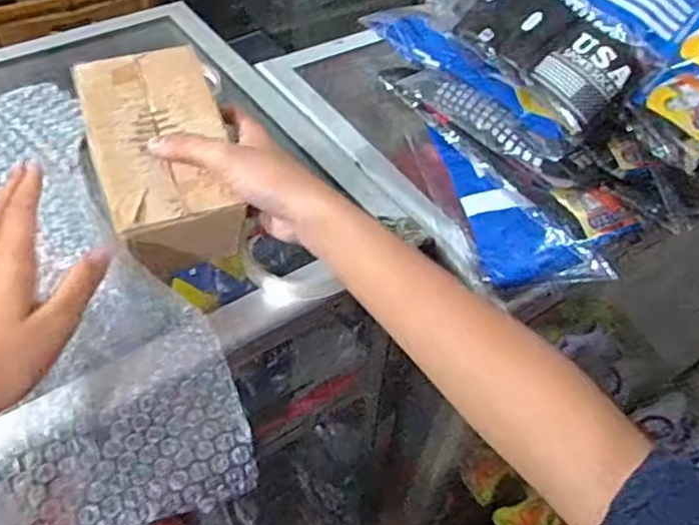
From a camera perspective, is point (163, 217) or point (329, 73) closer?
point (163, 217)

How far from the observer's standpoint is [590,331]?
1369 mm

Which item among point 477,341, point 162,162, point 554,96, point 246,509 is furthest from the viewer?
point 246,509

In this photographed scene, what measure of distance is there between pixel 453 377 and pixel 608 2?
1.200 feet

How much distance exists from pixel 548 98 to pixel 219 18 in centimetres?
155.2

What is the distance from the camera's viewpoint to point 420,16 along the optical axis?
60.7 centimetres

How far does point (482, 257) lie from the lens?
0.51 meters

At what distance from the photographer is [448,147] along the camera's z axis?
57.3 centimetres

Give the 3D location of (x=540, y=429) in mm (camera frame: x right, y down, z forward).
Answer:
(102, 88, 366)

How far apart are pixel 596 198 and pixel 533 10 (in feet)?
0.54

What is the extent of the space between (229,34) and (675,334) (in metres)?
1.46

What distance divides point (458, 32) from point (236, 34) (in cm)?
150.5

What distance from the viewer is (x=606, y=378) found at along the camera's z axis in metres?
1.37

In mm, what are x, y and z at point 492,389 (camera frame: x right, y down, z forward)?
(79, 69, 378)

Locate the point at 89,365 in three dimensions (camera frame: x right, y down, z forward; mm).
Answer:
(-162, 63, 416)

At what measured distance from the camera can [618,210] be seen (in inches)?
21.50

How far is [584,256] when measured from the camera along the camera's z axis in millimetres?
507

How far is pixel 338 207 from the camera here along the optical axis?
1.296 feet

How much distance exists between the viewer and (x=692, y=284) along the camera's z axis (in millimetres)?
1678

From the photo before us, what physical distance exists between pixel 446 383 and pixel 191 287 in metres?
0.23

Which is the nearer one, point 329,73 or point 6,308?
point 6,308

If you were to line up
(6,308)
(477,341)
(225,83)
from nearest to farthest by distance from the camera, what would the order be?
(6,308) < (477,341) < (225,83)

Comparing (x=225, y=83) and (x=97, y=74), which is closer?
(x=97, y=74)
